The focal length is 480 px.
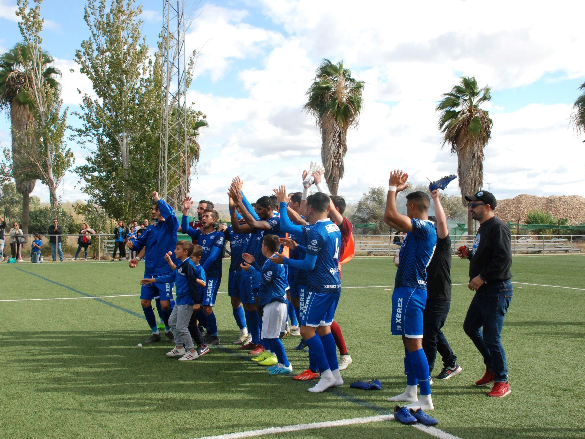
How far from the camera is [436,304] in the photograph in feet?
15.3

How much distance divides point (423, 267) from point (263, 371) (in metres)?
2.22

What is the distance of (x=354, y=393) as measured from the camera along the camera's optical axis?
14.9ft

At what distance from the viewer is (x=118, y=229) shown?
23.3 metres

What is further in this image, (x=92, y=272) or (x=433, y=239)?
(x=92, y=272)

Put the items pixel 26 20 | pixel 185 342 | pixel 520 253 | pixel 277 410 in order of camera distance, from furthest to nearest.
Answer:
pixel 520 253 → pixel 26 20 → pixel 185 342 → pixel 277 410

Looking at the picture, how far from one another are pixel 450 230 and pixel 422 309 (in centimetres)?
3229

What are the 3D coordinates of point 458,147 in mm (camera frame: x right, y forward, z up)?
(9040, 26038, 3901)

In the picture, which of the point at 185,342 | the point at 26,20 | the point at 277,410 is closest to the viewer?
the point at 277,410

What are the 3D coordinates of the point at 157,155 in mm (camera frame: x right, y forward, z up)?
(-7450, 26619, 3560)

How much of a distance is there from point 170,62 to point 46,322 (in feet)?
62.9

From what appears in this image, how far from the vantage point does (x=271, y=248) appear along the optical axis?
523 centimetres

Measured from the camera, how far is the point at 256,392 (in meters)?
4.57

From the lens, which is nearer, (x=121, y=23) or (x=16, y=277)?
(x=16, y=277)

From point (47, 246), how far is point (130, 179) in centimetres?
557

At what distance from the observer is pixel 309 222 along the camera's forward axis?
523 centimetres

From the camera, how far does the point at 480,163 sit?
25.8m

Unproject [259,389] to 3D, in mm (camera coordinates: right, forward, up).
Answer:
(-318, 4668, -1649)

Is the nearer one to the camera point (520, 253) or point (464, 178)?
point (464, 178)

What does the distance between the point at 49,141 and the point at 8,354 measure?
2468 centimetres

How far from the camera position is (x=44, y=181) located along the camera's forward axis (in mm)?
28500

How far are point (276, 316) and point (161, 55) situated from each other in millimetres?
25062

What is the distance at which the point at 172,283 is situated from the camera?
22.3 feet
